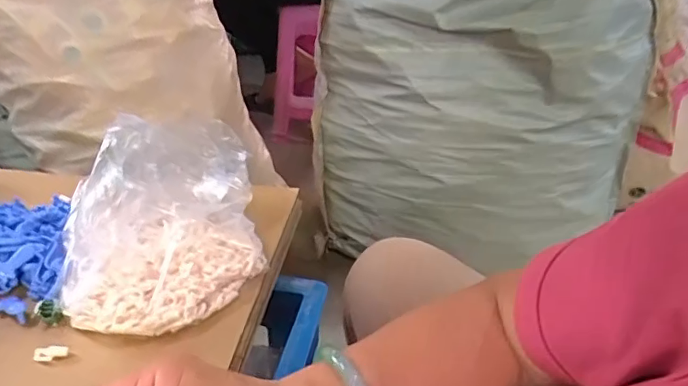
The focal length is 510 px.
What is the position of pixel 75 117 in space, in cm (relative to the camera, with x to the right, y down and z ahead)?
(-47.1, -13.3, 90.0)

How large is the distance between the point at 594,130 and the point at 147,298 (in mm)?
759

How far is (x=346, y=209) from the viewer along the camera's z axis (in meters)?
1.082

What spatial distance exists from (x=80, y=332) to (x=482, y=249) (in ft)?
2.553

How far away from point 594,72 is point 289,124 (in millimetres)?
1141

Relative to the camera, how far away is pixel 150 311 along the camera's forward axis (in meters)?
0.423

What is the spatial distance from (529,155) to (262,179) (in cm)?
68.0

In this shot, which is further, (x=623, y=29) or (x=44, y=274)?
(x=623, y=29)

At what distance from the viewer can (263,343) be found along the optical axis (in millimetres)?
540

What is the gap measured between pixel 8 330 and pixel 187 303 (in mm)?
146

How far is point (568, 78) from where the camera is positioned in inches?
31.69

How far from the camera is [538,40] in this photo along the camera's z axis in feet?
2.504

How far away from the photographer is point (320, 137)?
41.58 inches

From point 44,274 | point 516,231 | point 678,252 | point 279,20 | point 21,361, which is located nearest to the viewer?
point 678,252

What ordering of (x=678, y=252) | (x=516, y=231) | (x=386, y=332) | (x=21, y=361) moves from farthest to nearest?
(x=516, y=231) → (x=21, y=361) → (x=386, y=332) → (x=678, y=252)

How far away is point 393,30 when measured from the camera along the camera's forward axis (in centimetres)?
83.5

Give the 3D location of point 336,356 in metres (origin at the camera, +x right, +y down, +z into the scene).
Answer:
(-0.005, 0.104, 0.326)

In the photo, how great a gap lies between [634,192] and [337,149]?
2.463 ft

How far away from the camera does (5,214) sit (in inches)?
20.05

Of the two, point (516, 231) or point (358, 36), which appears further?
point (516, 231)

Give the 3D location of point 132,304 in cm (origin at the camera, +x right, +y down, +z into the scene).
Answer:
(-17.5, 9.2, 42.4)

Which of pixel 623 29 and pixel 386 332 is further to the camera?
pixel 623 29

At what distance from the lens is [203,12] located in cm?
100.5
